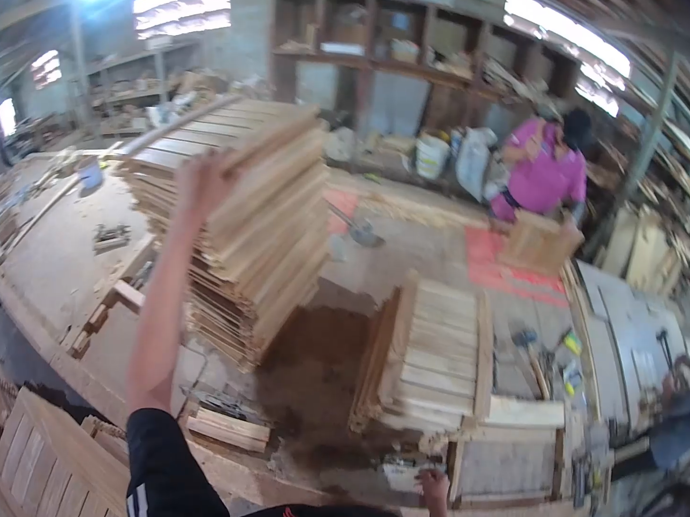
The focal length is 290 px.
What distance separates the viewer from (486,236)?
4.783ft

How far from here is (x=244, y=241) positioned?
1.922 ft

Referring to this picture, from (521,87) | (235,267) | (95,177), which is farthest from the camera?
(521,87)

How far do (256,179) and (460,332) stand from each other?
0.674 meters

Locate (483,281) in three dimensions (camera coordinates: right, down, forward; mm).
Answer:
(638, 102, 1236)

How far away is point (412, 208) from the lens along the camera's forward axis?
1.545 meters

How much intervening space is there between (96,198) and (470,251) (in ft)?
7.651

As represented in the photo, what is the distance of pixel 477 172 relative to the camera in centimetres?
280.0

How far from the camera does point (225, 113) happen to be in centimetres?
62.5

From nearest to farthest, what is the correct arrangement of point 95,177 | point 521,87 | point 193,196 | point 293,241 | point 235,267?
point 193,196, point 235,267, point 293,241, point 95,177, point 521,87

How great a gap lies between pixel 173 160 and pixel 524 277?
1.483m

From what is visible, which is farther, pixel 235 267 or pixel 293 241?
pixel 293 241

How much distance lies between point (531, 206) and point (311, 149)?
145.6 cm

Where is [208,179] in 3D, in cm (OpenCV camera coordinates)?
(-20.0, -11.8, 38.8)

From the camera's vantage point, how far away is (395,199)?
158.9 centimetres

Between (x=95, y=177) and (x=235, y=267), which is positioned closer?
(x=235, y=267)

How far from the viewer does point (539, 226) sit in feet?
3.947

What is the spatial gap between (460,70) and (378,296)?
8.067 feet

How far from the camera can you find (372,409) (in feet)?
2.082

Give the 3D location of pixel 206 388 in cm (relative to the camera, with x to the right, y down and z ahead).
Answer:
(-42.9, 40.8, 77.7)

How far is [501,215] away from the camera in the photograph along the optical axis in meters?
1.528

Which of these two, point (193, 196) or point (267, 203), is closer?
point (193, 196)

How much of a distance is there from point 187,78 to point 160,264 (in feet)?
16.152
